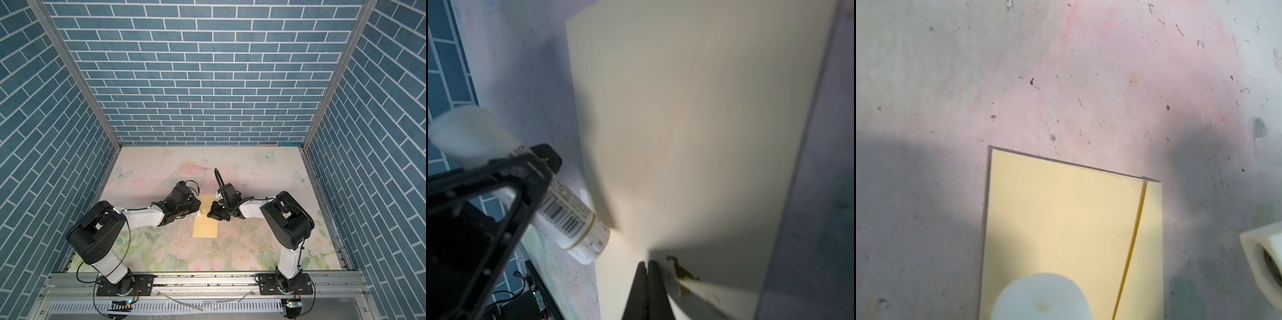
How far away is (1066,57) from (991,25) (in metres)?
0.04

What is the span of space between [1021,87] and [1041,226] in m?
0.06

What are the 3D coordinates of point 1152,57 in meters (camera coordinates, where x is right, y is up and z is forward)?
(0.052, 0.061, 0.199)

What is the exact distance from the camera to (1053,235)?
0.13m

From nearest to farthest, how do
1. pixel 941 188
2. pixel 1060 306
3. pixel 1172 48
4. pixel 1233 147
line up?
pixel 1060 306 → pixel 941 188 → pixel 1172 48 → pixel 1233 147

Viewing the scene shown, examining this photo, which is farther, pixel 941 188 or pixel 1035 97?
pixel 1035 97

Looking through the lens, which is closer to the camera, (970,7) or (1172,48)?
(970,7)

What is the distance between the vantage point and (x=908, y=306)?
0.09 m

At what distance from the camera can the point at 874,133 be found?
95 millimetres

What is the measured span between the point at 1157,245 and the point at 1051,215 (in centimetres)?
7.5

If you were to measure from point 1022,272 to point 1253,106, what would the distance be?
0.836ft

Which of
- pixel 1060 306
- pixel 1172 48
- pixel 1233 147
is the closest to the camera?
pixel 1060 306

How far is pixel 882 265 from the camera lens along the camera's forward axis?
0.09 m

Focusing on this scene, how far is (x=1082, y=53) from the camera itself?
0.532 ft

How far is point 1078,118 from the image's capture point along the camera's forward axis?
153mm

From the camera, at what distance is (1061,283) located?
0.221ft

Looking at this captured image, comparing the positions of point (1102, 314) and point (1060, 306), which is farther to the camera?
point (1102, 314)

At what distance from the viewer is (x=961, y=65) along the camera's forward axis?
11.9 cm

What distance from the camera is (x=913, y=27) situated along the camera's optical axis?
10.9cm

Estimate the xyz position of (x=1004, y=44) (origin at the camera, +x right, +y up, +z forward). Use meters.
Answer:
(-0.031, 0.049, 0.133)

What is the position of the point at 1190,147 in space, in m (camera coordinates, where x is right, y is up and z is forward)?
(0.081, 0.007, 0.209)

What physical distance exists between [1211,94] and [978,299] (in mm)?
216

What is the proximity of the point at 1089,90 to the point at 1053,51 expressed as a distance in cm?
2.7
